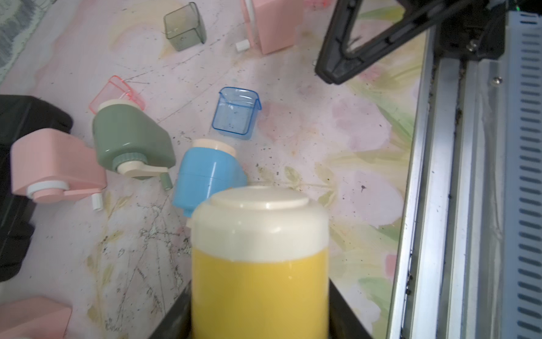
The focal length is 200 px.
What's the distance from my viewpoint to the point at 488,233, in millimeters? Answer in JSON. -> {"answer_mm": 223}
distance from camera to the point at 409,84, in millimeters? Answer in JSON. -> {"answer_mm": 274}
From where this photo was taken, how far away is the point at 35,143, in millimeters? Answer in JSON. -> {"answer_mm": 221}
between the point at 469,191 and the point at 299,47 which is further from camera
Answer in JSON. -> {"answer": "point at 299,47"}
How much distance separates the camera from the point at 360,126, in millimeters? Answer in JSON. -> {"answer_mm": 268}
Measure how far the point at 299,47 and the point at 488,233 are from each other. (in millimeters) Answer in JSON. -> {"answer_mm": 305}
From this vantage point, how far off is the point at 249,112, in millimeters? Answer in JSON. -> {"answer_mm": 290}
